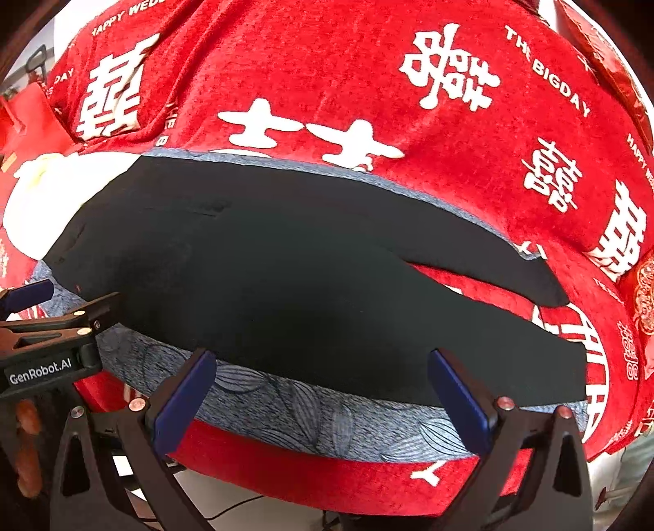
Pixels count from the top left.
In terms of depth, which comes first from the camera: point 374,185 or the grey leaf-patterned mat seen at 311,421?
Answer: grey leaf-patterned mat seen at 311,421
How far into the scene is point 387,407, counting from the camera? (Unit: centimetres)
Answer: 17.0
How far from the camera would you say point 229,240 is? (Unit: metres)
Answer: 0.218
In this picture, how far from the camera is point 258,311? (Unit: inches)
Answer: 7.5
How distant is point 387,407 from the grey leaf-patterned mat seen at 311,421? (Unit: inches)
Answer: 2.3
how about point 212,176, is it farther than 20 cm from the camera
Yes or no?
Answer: yes
